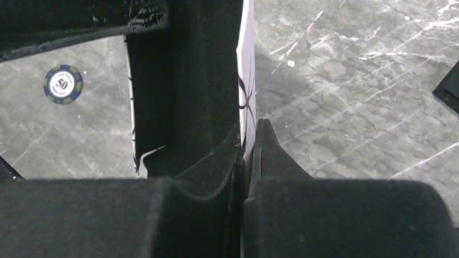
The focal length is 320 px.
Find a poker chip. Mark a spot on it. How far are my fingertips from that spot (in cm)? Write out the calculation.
Where the fingertips would meet: pixel (253, 124), depth ≈ 14.9 cm
Poker chip: pixel (63, 83), depth ≈ 31.8 cm
Forward = object depth − fingertip depth = 31.8 − 14.9 = 16.9 cm
Right of the fingertips ≈ -19.9 cm
Down from the fingertips ≈ -1.9 cm
Straight-line distance = √(forward² + right² + down²) = √(16.9² + (-19.9)² + (-1.9)²) = 26.2 cm
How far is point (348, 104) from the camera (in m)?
0.302
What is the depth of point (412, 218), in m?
0.031
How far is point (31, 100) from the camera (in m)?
0.321
